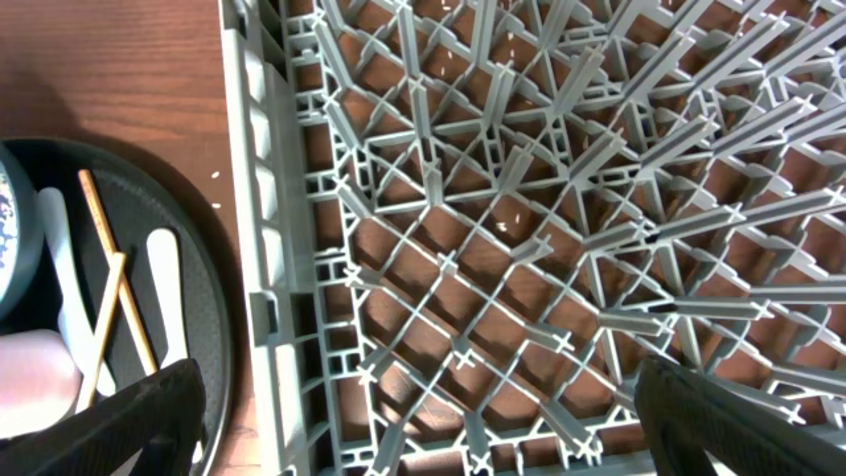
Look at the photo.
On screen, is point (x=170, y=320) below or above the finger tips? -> above
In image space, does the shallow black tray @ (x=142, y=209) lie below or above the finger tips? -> above
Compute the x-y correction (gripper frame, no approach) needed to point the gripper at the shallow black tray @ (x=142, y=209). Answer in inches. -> left: 8.8, down: 2.0
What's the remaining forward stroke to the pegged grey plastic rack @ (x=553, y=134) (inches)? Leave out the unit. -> 10.0
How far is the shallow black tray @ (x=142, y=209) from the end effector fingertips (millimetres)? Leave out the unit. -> 336
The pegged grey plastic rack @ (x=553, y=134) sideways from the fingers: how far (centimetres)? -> right: 9.9
